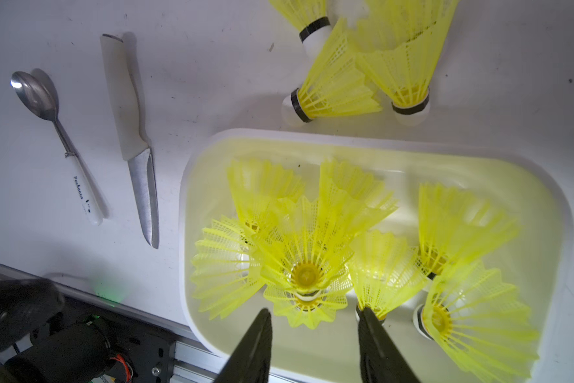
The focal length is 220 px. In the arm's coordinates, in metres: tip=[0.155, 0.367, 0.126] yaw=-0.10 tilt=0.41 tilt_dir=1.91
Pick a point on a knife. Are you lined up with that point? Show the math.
Knife: pixel (123, 101)
Where the gripper would land: (328, 261)
Error right in the picture: about -0.207 m
Error up in the picture: about 0.124 m
Picture right, in the arm's axes = (cos(yaw), sin(yaw)) = (cos(-0.10), sin(-0.10)) = (0.995, -0.100)
Picture up, in the arm's axes = (-sin(yaw), cos(yaw)) = (0.100, 0.995)
Move = error right * picture right + error up * picture up = -0.207 * (0.995, -0.100) + 0.124 * (0.100, 0.995) = (-0.194, 0.144) m
Target = tip + move = (0.155, 0.367) + (-0.194, 0.144) = (-0.039, 0.511) m
Length of the move = sqrt((-0.194)^2 + 0.144^2) = 0.242 m
Lined up (within 0.02 m)? 0.242 >= 0.02, so no
